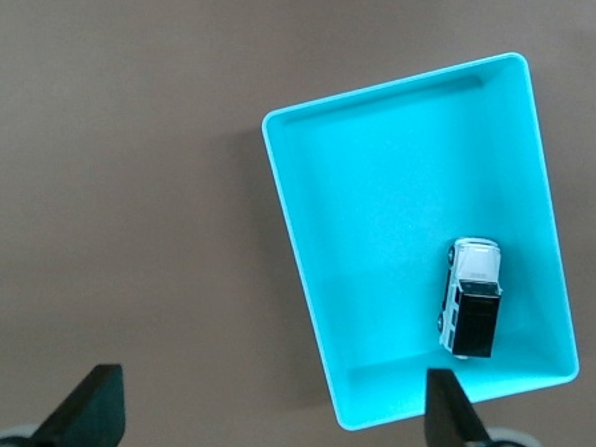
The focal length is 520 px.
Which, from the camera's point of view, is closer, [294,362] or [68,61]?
[68,61]

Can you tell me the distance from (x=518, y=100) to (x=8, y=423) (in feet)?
2.242

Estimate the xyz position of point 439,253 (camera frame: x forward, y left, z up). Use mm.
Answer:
(585, -162, -34)

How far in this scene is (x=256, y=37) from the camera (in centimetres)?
54.1

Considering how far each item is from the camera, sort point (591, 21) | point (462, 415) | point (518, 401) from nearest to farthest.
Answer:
point (462, 415)
point (591, 21)
point (518, 401)

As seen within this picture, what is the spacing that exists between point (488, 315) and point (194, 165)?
1.164ft

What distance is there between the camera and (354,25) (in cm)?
53.6

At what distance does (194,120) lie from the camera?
1.842 feet

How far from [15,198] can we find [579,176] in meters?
0.634

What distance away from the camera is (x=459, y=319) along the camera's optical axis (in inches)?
21.35

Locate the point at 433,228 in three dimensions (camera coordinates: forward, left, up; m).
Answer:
(0.579, -0.153, -0.005)

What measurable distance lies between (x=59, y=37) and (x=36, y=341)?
0.349m

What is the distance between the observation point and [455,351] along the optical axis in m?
0.552

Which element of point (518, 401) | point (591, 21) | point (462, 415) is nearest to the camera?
point (462, 415)

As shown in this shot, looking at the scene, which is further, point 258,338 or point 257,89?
point 258,338

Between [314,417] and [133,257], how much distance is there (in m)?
0.286

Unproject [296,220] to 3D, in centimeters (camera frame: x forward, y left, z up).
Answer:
(52.2, 0.2, 0.4)

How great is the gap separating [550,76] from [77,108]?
0.516 meters

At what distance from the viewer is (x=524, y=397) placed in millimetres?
618

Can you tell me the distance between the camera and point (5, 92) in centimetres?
56.1

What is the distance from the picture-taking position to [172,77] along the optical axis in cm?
55.2

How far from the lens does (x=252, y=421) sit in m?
0.634
